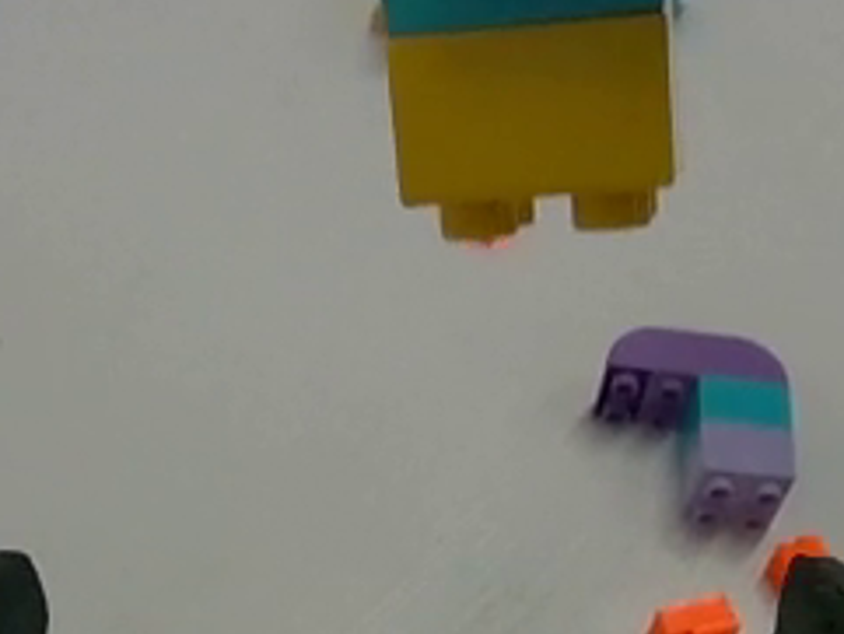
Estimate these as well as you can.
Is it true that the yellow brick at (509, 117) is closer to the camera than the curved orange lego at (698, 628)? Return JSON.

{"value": "yes"}

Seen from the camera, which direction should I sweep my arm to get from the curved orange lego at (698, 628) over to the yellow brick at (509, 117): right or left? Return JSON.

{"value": "left"}

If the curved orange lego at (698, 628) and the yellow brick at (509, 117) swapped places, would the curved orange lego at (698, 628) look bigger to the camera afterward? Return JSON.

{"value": "yes"}

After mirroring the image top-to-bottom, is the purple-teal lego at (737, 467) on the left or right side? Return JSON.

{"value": "right"}

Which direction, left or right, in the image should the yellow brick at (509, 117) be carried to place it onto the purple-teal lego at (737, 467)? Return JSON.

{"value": "right"}

